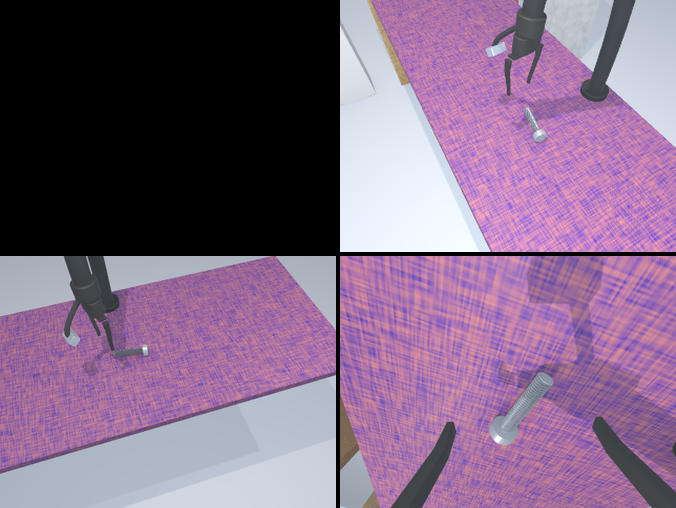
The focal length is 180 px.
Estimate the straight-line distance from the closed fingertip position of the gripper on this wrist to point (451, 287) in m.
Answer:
0.143

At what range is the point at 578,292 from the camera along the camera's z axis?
154mm

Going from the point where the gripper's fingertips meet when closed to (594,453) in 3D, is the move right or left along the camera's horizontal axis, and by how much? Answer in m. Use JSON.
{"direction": "right", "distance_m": 0.125}

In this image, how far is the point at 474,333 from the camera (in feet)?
0.614

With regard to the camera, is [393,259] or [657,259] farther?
[393,259]

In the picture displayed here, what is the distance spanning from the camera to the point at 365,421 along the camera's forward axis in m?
0.302

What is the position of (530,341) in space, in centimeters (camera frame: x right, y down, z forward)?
(2.4, -4.2, 18.5)

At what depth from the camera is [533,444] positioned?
28.0 centimetres

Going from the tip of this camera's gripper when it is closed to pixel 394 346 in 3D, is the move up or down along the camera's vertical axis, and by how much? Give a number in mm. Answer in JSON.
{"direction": "up", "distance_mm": 68}

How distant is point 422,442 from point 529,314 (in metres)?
0.289

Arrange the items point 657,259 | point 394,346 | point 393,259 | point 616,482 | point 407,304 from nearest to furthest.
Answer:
point 657,259 < point 393,259 < point 407,304 < point 394,346 < point 616,482

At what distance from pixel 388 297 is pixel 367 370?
11.4 cm

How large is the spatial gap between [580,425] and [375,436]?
1.174ft

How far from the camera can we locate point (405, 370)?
0.228 metres

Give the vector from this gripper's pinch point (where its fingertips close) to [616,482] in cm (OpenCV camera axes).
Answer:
(18.3, 15.4, 20.8)

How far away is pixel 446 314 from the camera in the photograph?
179 millimetres

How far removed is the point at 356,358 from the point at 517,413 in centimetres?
21.8

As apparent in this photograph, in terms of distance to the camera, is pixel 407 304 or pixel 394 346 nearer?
pixel 407 304

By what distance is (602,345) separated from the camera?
0.177 metres

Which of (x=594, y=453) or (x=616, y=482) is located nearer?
(x=594, y=453)

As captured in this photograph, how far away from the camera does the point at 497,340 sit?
188 millimetres

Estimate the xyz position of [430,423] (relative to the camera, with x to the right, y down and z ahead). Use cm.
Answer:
(-12.5, 6.7, 28.4)

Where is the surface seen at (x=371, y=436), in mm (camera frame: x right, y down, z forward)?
(-254, 101, 327)

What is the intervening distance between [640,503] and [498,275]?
46.2 cm

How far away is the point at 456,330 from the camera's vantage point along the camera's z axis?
0.188 m

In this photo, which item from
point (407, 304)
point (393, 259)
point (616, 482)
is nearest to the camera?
point (393, 259)

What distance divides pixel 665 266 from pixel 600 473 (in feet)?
0.991
